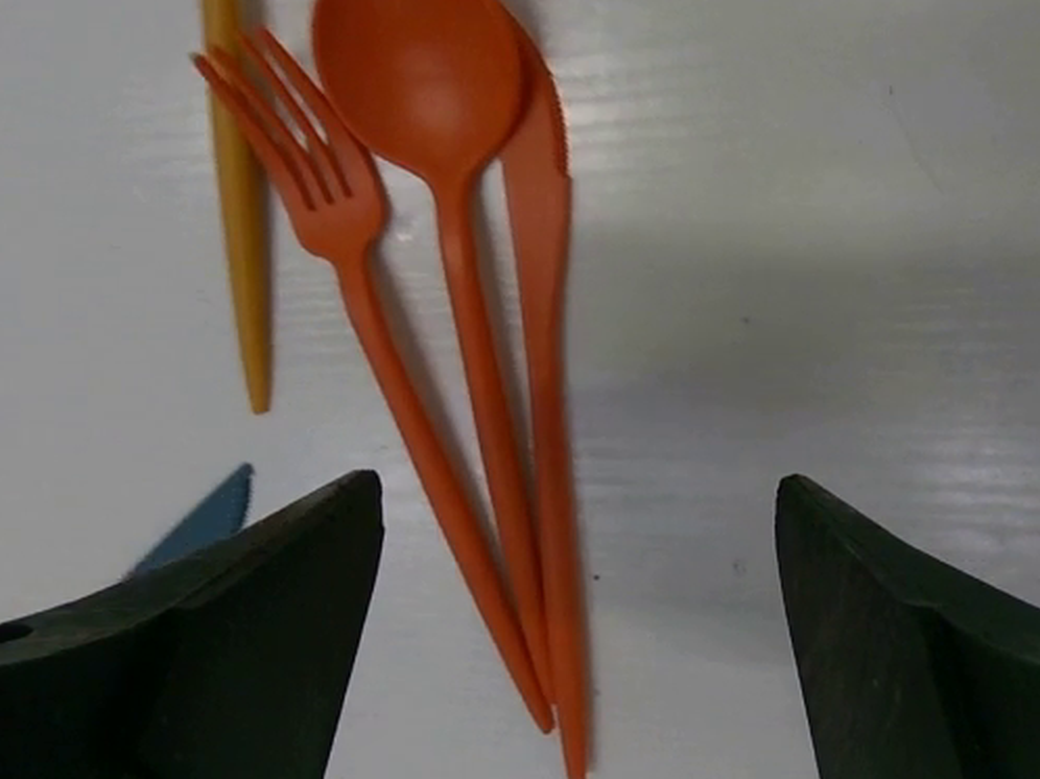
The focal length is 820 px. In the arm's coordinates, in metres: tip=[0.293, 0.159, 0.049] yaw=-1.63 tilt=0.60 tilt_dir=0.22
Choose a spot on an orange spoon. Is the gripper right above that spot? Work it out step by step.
Orange spoon: at (414, 44)
Spot straight below the gripper: (615, 423)
Gap right in the image ≈ -0.037 m
Gap up in the image ≈ 0.080 m
Image right, in the arm's axes = (cos(yaw), sin(yaw)) = (cos(-1.63), sin(-1.63)) = (-0.059, -0.998)
Image up, in the arm's axes = (-sin(yaw), cos(yaw)) = (0.998, -0.059)
Move = gap right × image right + gap up × image up = -0.037 × (-0.059, -0.998) + 0.080 × (0.998, -0.059) = (0.082, 0.032) m
New position = tip + move = (0.293, 0.159) + (0.082, 0.032) = (0.375, 0.191) m
Distance to move = √(0.082² + 0.032²) = 0.088 m
Lined up (within 0.02 m)? 0.088 ≥ 0.02, so no
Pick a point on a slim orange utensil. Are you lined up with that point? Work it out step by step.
Slim orange utensil: at (326, 180)
Spot straight below the gripper: (615, 423)
Gap right in the image ≈ -0.063 m
Gap up in the image ≈ 0.054 m
Image right, in the arm's axes = (cos(yaw), sin(yaw)) = (cos(-1.63), sin(-1.63)) = (-0.059, -0.998)
Image up, in the arm's axes = (-sin(yaw), cos(yaw)) = (0.998, -0.059)
Move = gap right × image right + gap up × image up = -0.063 × (-0.059, -0.998) + 0.054 × (0.998, -0.059) = (0.058, 0.060) m
New position = tip + move = (0.293, 0.159) + (0.058, 0.060) = (0.351, 0.219) m
Distance to move = √(0.058² + 0.060²) = 0.083 m
Lined up (within 0.02 m)? 0.083 ≥ 0.02, so no
